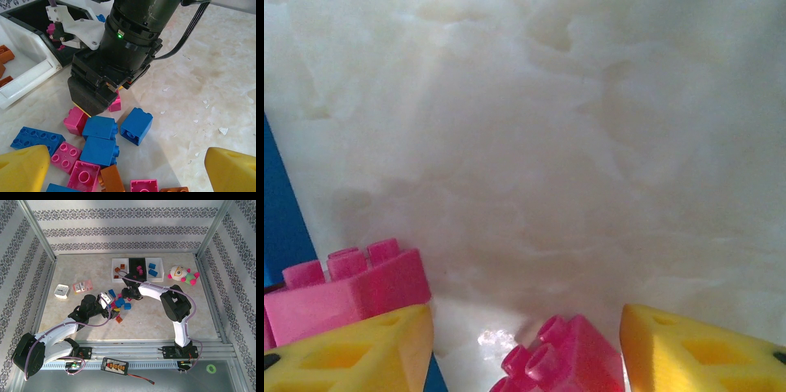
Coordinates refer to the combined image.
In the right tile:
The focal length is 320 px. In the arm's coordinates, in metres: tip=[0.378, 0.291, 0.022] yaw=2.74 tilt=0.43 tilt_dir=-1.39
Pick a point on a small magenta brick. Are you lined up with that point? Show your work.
Small magenta brick: at (565, 358)
Going straight down, the gripper lands at: (535, 304)
Offset right in the picture ~ 0.011 m
Offset up in the picture ~ -0.008 m
Picture right, in the arm's axes = (cos(yaw), sin(yaw)) = (cos(2.74), sin(2.74)) = (-0.920, 0.391)
Picture up, in the arm's axes = (-sin(yaw), cos(yaw)) = (-0.391, -0.920)
Move = offset right * picture right + offset up * picture up = 0.011 * (-0.920, 0.391) + (-0.008) * (-0.391, -0.920) = (-0.007, 0.012) m
Goal = tip + move = (0.378, 0.291) + (-0.007, 0.012) = (0.371, 0.303) m
Length of the move = sqrt((-0.007)**2 + 0.012**2) = 0.014 m
Lined up (within 0.02 m)? 0.014 < 0.02, so yes
